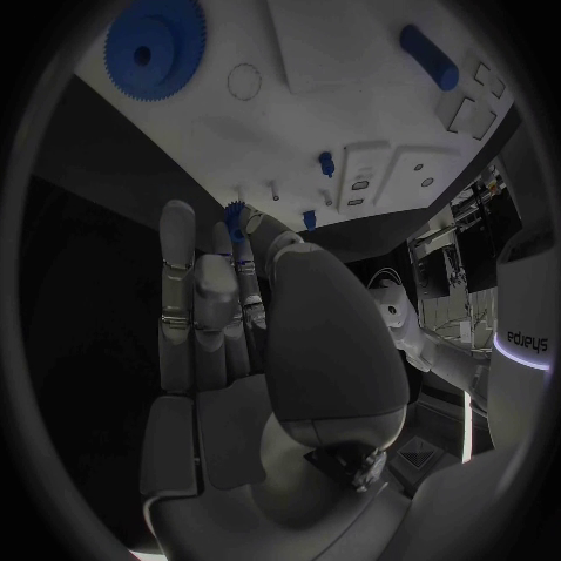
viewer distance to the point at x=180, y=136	9.4 cm
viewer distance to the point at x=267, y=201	20.5 cm
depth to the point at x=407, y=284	111.7 cm
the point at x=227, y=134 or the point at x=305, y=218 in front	the point at x=227, y=134
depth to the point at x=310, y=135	12.0 cm
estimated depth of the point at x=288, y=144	12.8 cm
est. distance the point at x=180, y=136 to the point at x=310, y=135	11.5 cm
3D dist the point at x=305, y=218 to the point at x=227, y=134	16.3 cm
